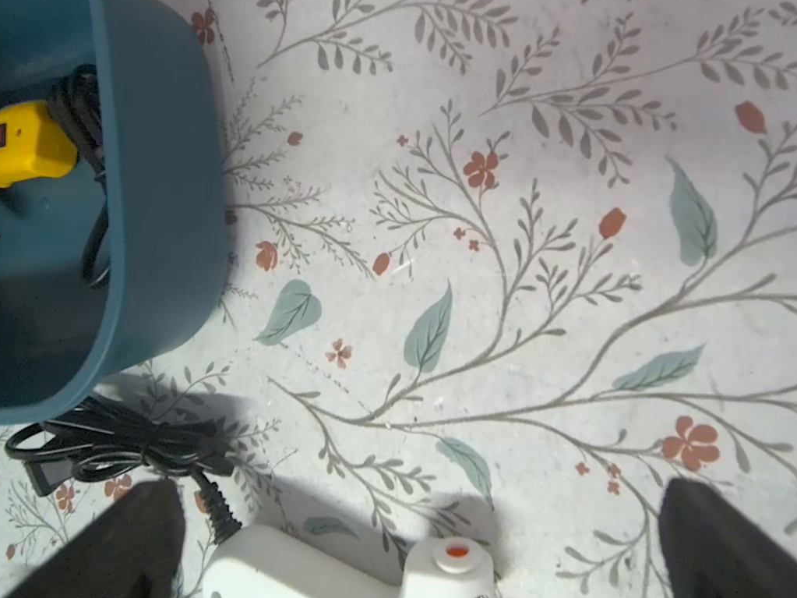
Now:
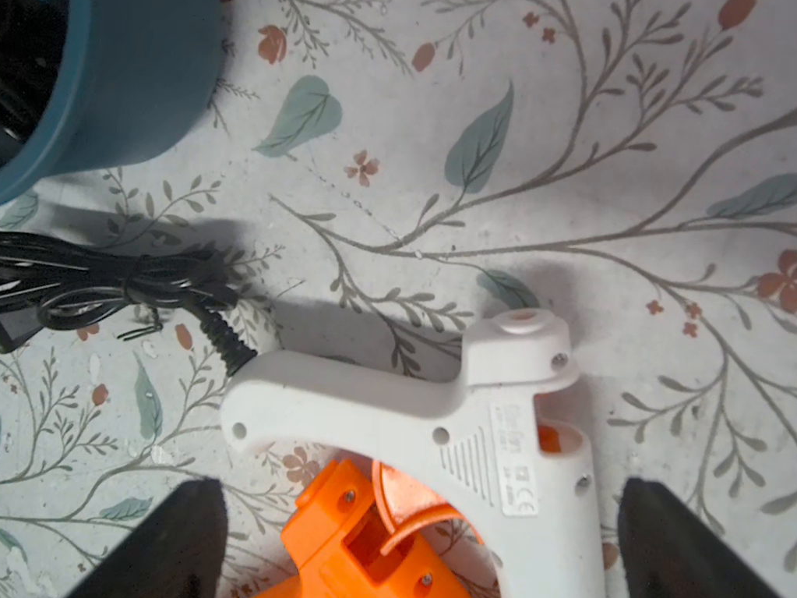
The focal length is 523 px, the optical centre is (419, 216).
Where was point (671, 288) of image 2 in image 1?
[594, 451]
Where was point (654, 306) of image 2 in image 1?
[581, 468]
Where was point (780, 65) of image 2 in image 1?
[651, 265]
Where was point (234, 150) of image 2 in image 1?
[239, 340]
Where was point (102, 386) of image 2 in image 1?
hidden
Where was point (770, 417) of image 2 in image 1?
hidden
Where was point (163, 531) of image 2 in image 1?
on the gripper
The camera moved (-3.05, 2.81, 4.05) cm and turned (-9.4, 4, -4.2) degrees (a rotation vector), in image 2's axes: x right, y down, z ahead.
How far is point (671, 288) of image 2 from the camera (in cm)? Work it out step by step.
Match in image 1: (594, 451)
Lens distortion: small, but non-square pixels can throw off triangulation
Depth by eye ≈ 14.9 cm
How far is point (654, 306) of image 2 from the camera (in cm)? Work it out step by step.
Match in image 1: (581, 468)
Lens distortion: small, but non-square pixels can throw off triangulation
Depth by eye ≈ 15.1 cm
